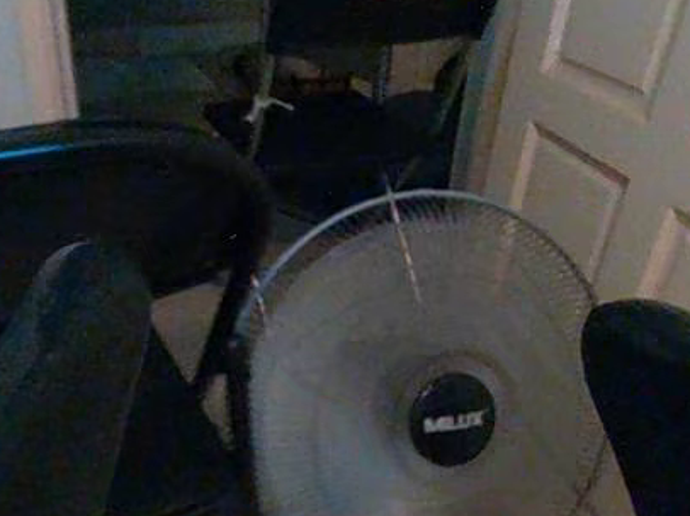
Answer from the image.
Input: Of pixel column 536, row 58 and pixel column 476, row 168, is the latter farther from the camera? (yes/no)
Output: yes
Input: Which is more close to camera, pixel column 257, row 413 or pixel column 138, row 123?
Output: pixel column 138, row 123
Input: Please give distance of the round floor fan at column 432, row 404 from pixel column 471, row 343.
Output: 7.2cm
